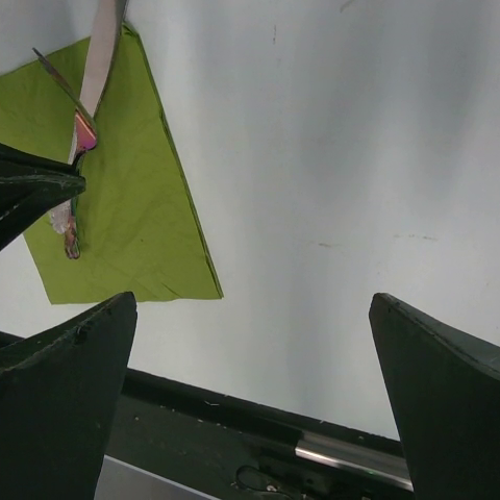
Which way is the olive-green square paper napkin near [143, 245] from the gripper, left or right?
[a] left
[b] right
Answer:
a
